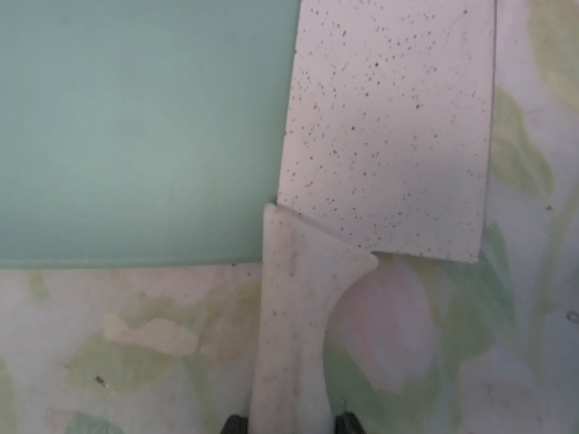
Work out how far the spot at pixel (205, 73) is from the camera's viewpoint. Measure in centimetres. 10.5 centimetres
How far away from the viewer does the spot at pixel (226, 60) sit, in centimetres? 10.6 centimetres
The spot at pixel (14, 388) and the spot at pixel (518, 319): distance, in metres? 0.168 metres
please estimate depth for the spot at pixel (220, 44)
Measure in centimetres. 10.6 centimetres
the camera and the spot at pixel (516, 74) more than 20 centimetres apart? no
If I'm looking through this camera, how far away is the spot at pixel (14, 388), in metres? 0.091 metres
